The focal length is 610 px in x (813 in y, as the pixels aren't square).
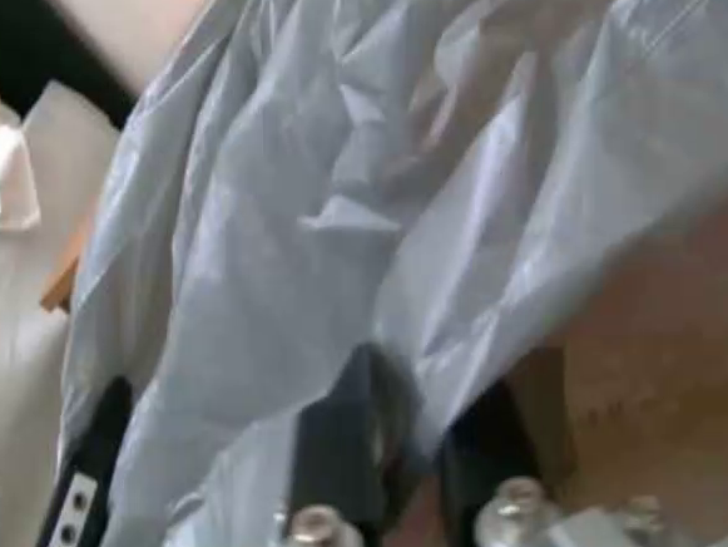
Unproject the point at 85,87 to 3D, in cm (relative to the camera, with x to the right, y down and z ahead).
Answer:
(-35.1, -17.6, 77.4)

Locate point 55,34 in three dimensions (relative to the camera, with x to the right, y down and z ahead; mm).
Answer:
(-378, -219, 751)

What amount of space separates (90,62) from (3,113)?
5.11 inches

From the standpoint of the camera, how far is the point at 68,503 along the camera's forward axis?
0.761 ft

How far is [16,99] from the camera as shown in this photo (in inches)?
29.27

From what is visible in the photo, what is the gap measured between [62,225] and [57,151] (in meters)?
0.081

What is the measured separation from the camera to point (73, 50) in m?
0.763

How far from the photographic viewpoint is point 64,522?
22.9 centimetres

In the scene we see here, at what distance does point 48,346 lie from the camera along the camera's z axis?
58.9cm

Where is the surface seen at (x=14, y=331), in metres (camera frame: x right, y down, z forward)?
(-0.333, 0.042, 0.580)

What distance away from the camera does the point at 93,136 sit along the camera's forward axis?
743mm

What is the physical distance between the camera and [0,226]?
60.6cm

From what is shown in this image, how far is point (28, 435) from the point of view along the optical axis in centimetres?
55.1

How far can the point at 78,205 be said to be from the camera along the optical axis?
2.235 ft
